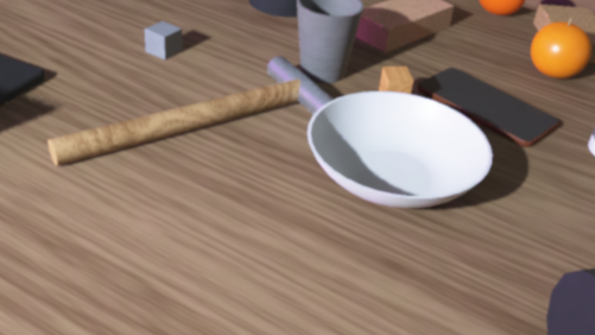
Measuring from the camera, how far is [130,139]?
0.68 meters

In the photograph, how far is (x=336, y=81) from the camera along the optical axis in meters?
0.82

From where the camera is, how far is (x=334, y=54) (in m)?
0.79

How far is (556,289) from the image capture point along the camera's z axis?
393 mm

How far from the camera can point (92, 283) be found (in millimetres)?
550

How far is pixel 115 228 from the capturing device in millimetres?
600

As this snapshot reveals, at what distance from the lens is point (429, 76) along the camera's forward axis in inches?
33.62

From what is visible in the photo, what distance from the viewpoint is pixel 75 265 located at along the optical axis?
0.56m
